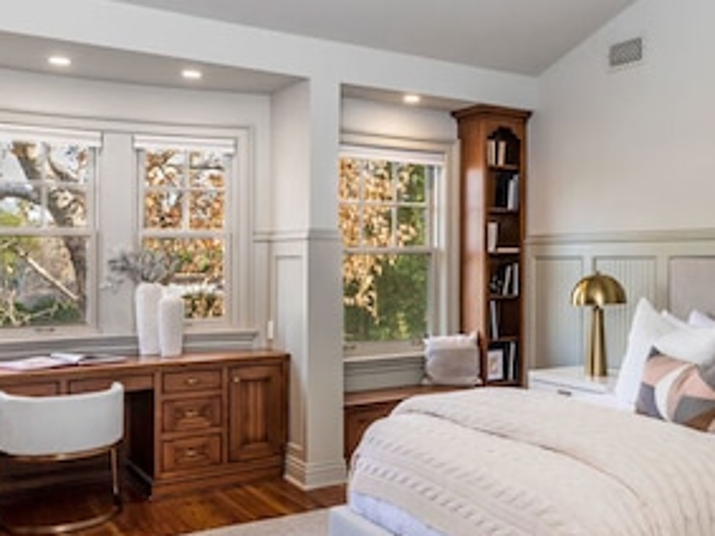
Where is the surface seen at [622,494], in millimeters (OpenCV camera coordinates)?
(750, 644, 2233)

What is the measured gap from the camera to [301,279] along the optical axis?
17.3 ft

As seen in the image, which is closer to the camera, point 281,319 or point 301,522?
point 301,522

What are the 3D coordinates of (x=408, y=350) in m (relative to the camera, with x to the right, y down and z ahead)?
(0.38, 0.59, 5.98)

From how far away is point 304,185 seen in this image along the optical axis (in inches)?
207

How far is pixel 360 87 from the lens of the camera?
5382 millimetres

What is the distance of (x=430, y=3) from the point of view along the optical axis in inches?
192

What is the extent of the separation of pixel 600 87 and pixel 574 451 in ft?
11.2

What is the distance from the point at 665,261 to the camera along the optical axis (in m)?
4.75

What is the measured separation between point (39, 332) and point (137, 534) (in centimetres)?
157

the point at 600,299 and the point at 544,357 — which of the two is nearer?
the point at 600,299

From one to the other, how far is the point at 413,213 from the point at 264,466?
2040mm

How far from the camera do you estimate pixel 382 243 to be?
19.6 ft

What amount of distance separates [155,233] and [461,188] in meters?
2.09

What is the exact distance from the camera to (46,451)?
14.8 feet

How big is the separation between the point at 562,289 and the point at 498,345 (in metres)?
0.63

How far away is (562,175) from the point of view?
223 inches

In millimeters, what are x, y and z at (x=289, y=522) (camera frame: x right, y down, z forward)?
(-334, 1347, 4513)

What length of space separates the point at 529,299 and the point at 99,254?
2.83m

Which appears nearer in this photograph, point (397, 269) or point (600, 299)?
point (600, 299)

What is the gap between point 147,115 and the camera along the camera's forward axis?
564cm
